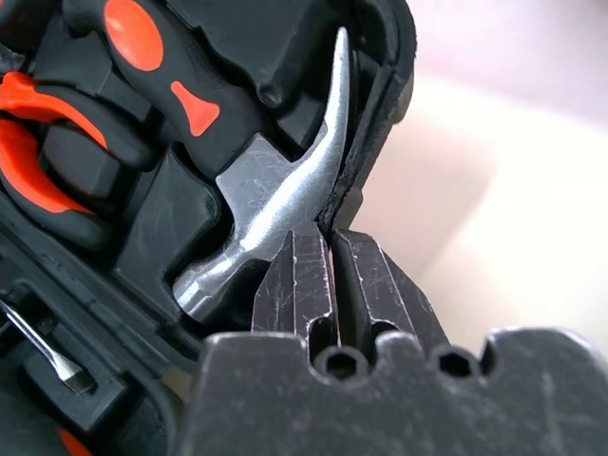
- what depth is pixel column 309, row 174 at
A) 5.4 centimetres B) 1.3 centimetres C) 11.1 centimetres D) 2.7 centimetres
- C)
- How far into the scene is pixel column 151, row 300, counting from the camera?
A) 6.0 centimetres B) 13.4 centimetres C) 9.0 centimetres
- B)
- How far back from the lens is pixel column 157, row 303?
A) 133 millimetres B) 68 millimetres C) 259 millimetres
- A)
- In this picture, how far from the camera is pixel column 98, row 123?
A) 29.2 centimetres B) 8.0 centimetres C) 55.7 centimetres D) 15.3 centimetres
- D)
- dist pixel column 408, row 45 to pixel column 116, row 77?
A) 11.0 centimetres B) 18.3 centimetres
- A)
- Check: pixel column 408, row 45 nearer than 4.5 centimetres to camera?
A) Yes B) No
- B)
